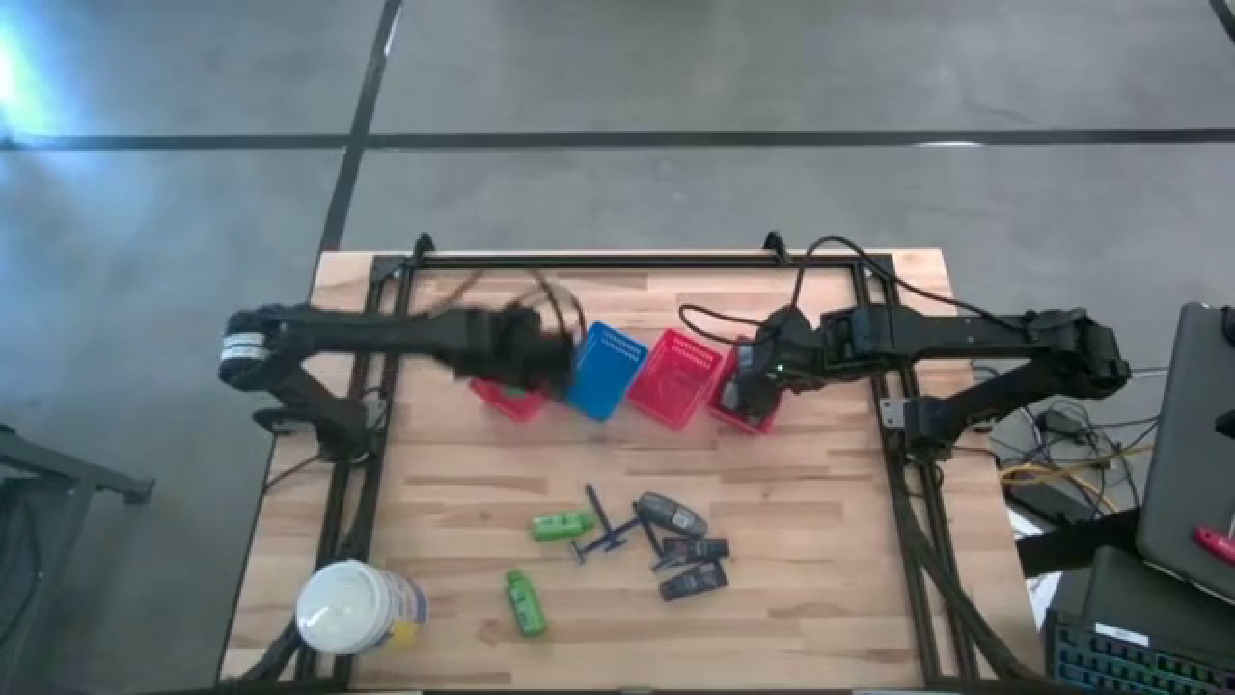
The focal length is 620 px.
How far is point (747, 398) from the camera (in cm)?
82.4
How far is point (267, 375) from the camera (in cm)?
67.0
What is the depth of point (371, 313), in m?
0.691
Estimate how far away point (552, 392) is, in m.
0.879
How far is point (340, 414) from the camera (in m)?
0.890
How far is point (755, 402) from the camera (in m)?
0.819
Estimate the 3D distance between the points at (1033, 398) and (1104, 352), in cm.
10.6
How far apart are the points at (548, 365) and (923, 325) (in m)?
0.437
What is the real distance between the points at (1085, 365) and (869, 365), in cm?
22.1
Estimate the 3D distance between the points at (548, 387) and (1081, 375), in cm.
63.8
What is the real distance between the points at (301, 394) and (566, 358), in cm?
34.0
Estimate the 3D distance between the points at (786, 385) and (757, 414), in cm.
6.2
